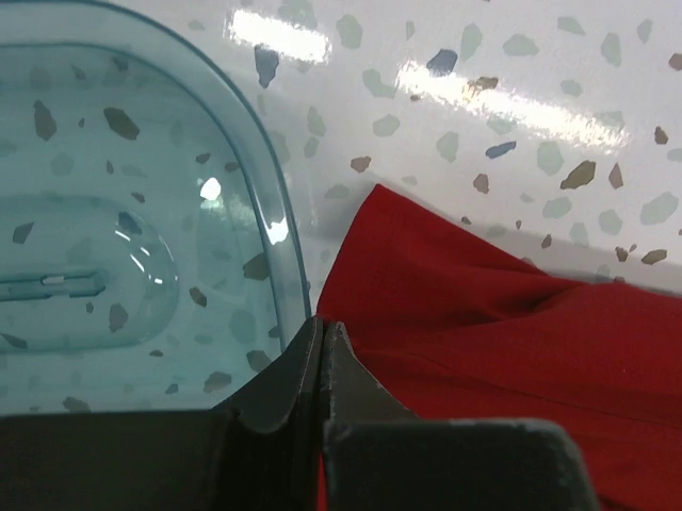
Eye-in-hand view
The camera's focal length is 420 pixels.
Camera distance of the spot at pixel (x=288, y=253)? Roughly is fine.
~24 cm

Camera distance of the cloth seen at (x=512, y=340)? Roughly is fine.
~22 cm

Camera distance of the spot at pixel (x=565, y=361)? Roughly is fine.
~22 cm

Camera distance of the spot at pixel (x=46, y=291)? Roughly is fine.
~25 cm

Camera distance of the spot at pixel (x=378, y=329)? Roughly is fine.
~23 cm

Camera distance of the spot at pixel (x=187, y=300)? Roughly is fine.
~25 cm

